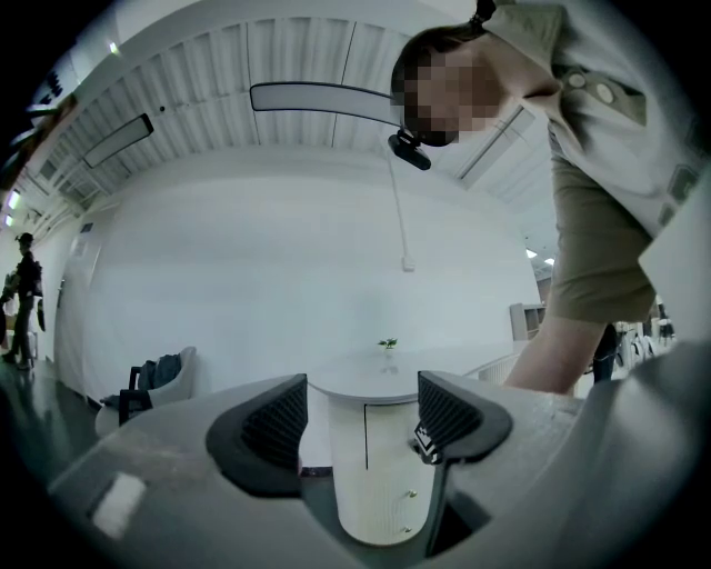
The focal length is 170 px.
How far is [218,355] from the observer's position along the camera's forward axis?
719 millimetres

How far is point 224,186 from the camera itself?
0.99 meters

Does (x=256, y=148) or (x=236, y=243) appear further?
(x=256, y=148)

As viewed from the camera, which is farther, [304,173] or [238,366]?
[304,173]

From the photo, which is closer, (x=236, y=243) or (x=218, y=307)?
(x=218, y=307)

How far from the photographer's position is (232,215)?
0.95 metres

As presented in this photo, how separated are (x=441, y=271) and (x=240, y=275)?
4.415ft

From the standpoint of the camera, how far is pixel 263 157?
1.14 meters

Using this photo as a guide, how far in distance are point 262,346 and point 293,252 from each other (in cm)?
56.6

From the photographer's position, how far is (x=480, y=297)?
1199 mm

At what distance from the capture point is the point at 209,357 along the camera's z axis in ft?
2.30

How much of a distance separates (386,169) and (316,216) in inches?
34.40

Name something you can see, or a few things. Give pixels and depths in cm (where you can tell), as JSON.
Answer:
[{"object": "chair", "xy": [186, 378]}, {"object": "small plant", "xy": [388, 345], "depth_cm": 83.9}, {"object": "fluted pedestal", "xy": [372, 472]}, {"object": "white round counter", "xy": [368, 387]}, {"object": "black-and-white square marker", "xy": [426, 441]}]

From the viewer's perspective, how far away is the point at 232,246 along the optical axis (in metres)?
0.90

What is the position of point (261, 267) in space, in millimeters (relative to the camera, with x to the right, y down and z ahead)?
(-580, -116, 906)

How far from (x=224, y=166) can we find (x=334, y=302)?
155.6 centimetres

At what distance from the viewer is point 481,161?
1.27m

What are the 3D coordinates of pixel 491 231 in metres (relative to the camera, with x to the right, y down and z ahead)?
(1.425, -0.597, 1.491)
